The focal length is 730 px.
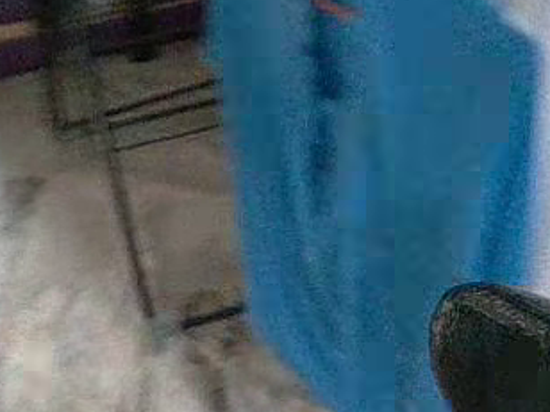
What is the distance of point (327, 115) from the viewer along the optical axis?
678 millimetres

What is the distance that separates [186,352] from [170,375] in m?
0.05

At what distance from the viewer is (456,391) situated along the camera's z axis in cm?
10.1

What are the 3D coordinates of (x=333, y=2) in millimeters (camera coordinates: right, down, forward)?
(46, -166, 622)

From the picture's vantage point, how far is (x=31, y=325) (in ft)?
3.94

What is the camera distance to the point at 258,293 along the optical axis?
35.93 inches

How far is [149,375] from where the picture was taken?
1.11 m

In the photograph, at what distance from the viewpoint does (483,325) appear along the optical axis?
0.09 metres

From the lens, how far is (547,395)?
0.08 metres

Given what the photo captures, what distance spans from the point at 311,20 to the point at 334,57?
0.04 metres

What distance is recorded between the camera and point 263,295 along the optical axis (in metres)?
0.90

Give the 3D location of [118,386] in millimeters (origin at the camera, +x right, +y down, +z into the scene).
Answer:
(-240, 279, 1095)

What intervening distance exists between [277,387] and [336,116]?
0.56m

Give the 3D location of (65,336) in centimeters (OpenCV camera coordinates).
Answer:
(-35.0, 21.8, 118.1)

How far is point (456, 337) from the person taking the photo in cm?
10.1
